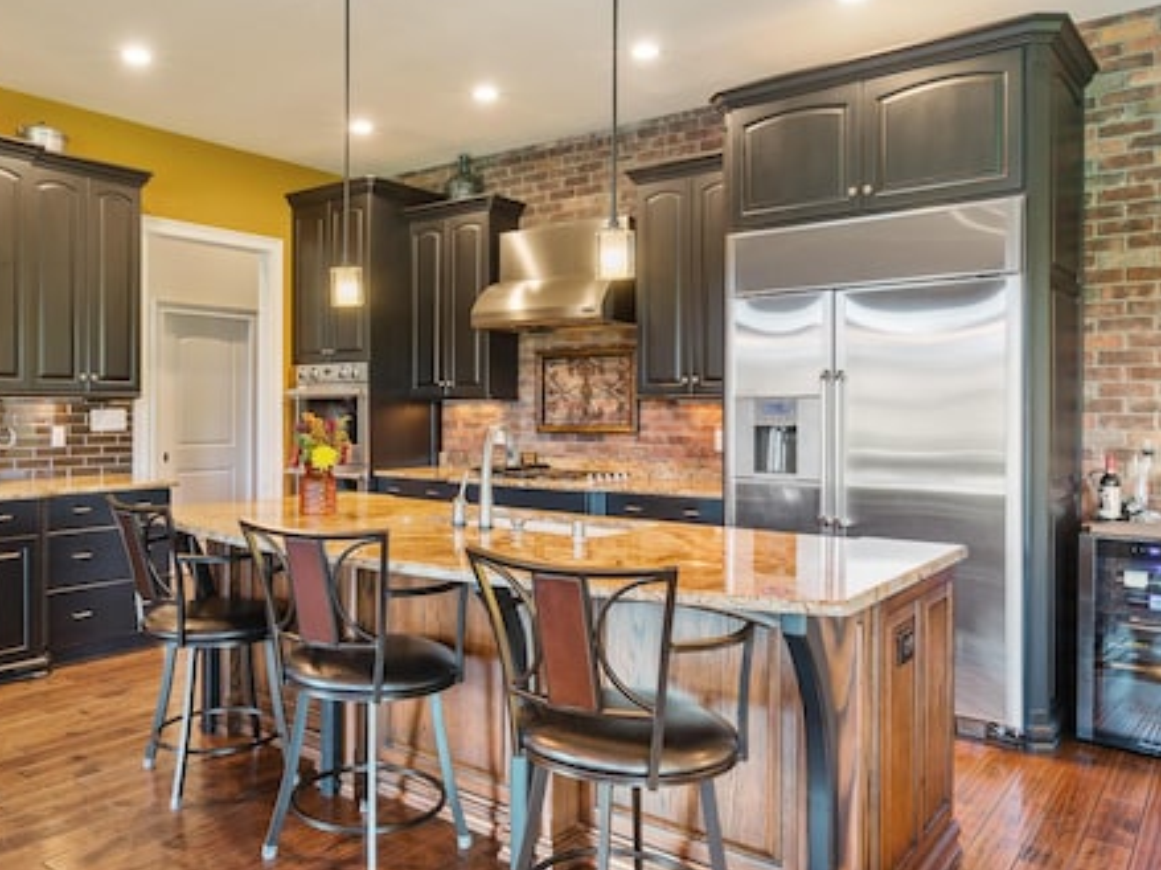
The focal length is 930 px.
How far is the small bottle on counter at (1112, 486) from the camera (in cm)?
375.0
